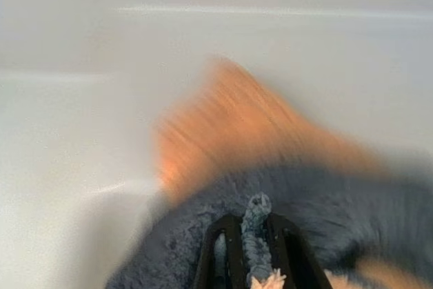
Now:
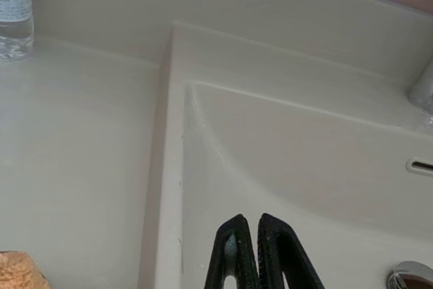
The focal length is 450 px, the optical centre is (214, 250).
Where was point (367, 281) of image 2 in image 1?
out of view
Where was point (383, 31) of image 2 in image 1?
out of view
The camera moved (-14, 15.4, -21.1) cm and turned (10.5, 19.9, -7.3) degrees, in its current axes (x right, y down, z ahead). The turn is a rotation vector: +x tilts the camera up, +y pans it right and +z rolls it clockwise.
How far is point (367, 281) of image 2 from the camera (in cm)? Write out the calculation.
Same point in image 1: out of view, so can't triangulate
Depth by eye: about 44.3 cm
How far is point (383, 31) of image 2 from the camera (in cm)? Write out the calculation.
Same point in image 1: out of view, so can't triangulate
Depth by eye: about 49.7 cm
